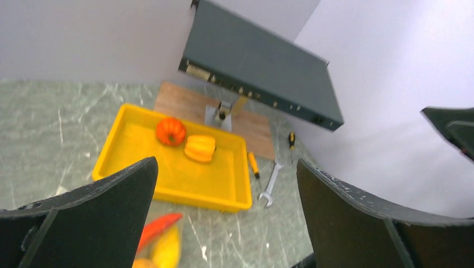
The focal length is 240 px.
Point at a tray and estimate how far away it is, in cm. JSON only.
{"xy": [209, 185], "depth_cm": 67.0}
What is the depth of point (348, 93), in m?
0.866
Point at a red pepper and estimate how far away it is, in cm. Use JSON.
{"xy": [155, 228], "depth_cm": 40.7}
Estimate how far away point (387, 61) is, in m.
0.758
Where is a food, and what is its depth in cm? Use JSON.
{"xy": [170, 127], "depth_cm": 65.0}
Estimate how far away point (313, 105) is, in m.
0.613
